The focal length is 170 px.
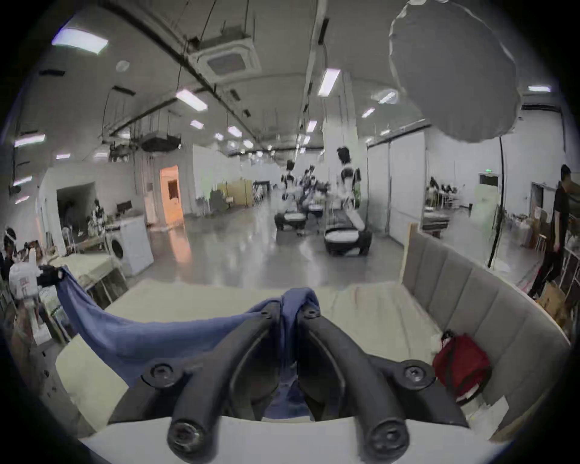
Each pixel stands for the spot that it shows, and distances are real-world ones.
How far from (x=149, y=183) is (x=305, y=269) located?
779.5 cm

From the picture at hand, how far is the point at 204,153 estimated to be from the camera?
6.519 metres

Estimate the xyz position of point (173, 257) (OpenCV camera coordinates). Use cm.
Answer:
(-222.7, 48.3, 278.0)

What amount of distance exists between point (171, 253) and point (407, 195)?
4464 mm

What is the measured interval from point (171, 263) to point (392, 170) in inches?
167.69

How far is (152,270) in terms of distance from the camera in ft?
7.250

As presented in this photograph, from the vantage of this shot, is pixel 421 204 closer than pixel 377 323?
No

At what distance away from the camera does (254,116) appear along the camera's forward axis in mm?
7034

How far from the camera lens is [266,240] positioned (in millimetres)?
3427

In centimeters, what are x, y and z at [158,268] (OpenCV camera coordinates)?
(-225.0, 61.2, 233.0)

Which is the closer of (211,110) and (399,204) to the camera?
(399,204)

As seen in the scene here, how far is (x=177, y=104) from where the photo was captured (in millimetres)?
4933

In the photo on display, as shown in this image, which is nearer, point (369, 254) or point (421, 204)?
point (421, 204)

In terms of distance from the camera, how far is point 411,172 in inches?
81.09

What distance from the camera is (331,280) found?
1902mm

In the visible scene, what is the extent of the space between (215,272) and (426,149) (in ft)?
11.268

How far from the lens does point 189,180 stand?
19.948ft
